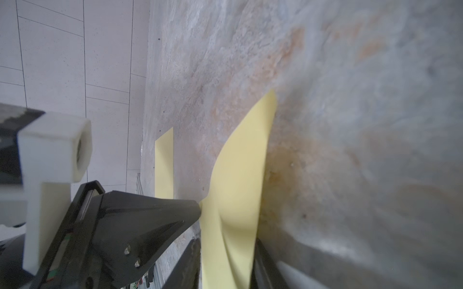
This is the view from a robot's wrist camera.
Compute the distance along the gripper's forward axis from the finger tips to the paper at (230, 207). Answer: Close to 21mm.
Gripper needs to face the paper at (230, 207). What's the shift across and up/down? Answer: You'd go 3mm right and 8mm up.
